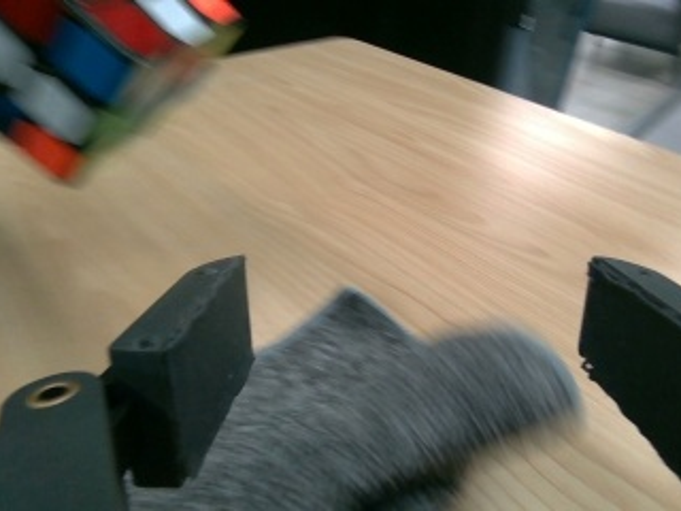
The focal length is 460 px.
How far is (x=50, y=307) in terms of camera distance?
251 mm

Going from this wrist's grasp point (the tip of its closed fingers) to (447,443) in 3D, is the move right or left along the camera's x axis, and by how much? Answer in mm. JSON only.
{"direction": "right", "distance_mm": 23}

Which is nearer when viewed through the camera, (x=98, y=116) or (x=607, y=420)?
(x=98, y=116)

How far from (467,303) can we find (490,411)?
0.288ft

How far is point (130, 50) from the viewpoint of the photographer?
120 mm

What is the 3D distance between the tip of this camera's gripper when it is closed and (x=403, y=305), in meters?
0.145

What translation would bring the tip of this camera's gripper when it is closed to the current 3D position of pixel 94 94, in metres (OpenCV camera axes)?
(-0.081, -0.048, 0.013)

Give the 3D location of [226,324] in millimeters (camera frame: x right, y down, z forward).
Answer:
(-20, 13, 86)

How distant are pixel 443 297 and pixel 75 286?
0.203 metres

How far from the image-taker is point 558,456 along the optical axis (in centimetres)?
18.6

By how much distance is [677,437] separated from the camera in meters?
0.068

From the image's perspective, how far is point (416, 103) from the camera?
489 mm

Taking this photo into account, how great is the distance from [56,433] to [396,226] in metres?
0.270

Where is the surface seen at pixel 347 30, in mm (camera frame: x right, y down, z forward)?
(26, -709, 1458)

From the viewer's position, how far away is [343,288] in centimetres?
26.0

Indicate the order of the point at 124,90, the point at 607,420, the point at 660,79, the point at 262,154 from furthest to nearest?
the point at 660,79
the point at 262,154
the point at 607,420
the point at 124,90

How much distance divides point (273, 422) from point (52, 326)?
129 mm

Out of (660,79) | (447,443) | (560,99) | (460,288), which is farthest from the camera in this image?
(660,79)

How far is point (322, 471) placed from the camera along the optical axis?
0.175 m

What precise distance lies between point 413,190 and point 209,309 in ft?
0.944

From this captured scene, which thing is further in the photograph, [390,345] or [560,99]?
[560,99]

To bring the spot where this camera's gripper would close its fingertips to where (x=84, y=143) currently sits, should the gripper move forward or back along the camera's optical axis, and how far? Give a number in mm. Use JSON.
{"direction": "forward", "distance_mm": 22}

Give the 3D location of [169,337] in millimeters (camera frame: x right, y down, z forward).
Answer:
(-24, 12, 69)

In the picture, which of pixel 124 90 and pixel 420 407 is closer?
pixel 124 90

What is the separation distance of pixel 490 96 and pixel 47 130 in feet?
1.565

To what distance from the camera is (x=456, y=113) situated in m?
0.472

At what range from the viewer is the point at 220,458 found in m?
0.182
